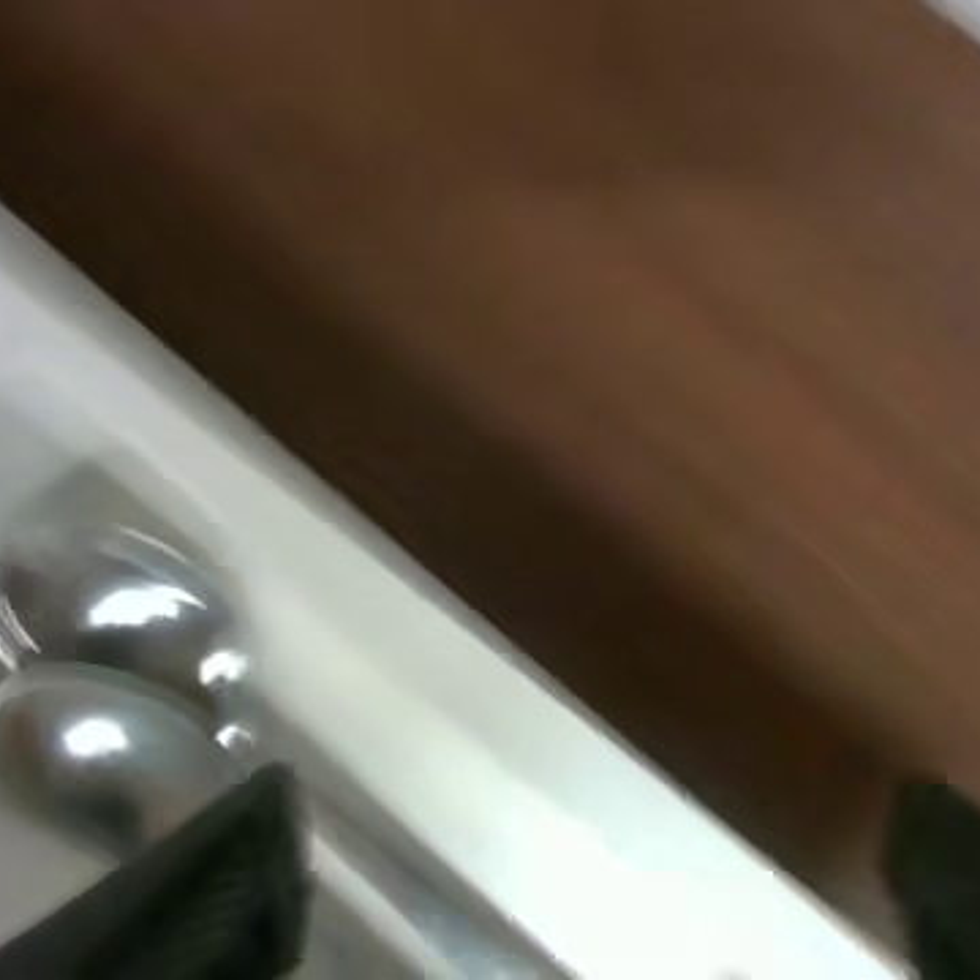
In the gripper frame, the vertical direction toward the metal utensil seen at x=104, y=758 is down.
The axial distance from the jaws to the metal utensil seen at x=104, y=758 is 102 mm.
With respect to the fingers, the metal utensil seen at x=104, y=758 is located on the left.
